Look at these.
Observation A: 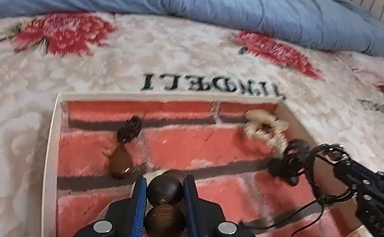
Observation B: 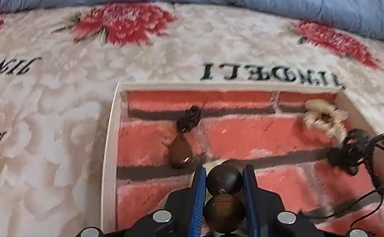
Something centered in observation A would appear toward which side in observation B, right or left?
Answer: Right
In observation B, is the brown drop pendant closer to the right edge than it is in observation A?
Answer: Yes
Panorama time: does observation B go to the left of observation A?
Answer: Yes
